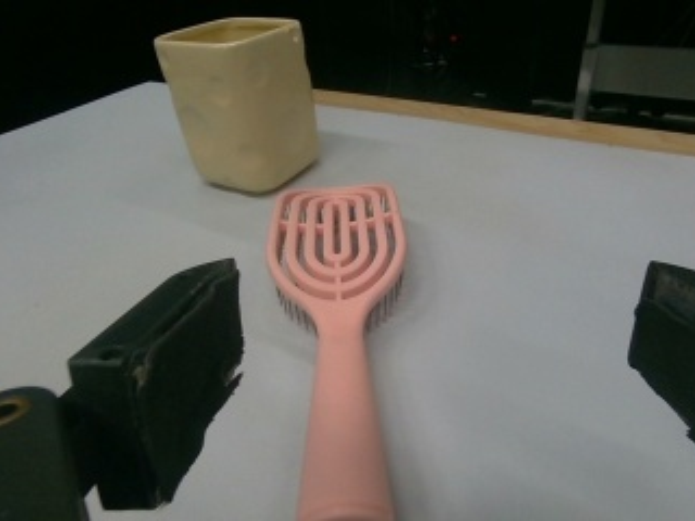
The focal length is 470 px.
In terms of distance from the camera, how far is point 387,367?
0.723ft

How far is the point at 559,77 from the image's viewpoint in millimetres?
1576

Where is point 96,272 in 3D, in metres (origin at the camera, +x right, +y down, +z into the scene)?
(-0.158, 0.008, 0.313)

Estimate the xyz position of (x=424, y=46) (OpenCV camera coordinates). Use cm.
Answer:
(28.5, -78.6, 171.0)

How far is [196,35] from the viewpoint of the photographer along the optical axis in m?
0.361

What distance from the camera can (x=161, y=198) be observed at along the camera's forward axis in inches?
15.22

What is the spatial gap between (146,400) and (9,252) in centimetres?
34.8

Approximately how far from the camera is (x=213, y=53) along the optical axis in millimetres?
304

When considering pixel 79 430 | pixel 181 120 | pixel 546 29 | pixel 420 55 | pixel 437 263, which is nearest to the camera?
pixel 79 430

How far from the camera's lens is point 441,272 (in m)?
0.271

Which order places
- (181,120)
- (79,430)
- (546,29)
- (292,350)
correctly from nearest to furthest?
(79,430), (292,350), (181,120), (546,29)

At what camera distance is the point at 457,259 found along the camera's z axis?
0.279m

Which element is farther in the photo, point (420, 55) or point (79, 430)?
point (420, 55)

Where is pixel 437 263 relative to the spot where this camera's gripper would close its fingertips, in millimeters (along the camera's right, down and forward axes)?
(35, -4, 166)

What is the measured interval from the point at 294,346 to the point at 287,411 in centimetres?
3.8

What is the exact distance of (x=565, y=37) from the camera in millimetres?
1500

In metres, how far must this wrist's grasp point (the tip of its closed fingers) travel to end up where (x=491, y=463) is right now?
0.104

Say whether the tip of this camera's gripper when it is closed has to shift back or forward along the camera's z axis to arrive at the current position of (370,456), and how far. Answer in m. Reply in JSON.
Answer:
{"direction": "forward", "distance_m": 0.042}

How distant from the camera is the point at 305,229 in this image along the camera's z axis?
26.5 centimetres

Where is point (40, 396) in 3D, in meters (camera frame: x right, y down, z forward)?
(-0.040, 0.018, 0.065)

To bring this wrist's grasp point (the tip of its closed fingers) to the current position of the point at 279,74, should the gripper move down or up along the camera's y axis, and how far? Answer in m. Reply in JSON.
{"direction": "up", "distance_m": 0.136}

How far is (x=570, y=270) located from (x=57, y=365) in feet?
0.905

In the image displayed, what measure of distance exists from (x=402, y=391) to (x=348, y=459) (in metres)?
0.063

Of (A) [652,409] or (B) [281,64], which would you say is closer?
(A) [652,409]

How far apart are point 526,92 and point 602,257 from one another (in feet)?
5.141

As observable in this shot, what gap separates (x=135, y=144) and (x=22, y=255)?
0.186 meters

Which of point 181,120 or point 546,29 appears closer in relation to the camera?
point 181,120
